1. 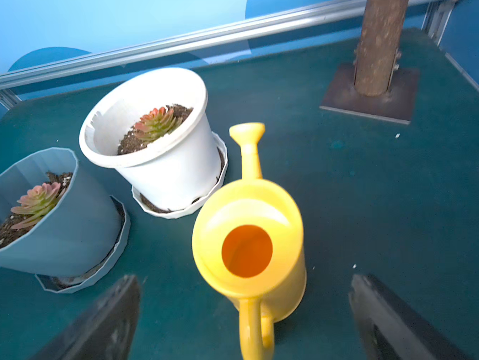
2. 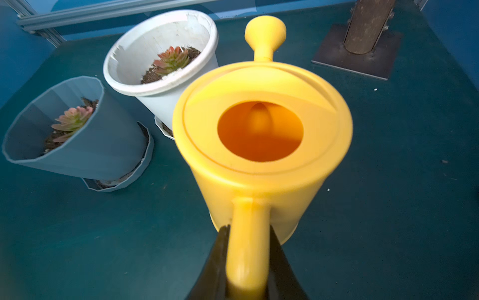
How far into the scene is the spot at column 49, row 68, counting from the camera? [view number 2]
22.3 inches
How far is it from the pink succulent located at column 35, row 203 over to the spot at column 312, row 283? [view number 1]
14.1 inches
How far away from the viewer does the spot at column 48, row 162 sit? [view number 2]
8.1 inches
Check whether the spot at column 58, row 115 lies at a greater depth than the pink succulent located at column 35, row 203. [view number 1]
yes
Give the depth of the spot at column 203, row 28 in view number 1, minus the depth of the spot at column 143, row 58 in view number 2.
10.2 inches
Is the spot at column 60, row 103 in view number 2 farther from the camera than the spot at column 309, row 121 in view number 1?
no
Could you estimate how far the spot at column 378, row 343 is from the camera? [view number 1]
3.6 inches
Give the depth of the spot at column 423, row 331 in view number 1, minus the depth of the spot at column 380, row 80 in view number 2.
-10.6 inches
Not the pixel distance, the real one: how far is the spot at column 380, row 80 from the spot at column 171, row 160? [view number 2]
17.4 inches
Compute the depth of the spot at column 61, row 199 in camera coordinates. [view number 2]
12.5 inches
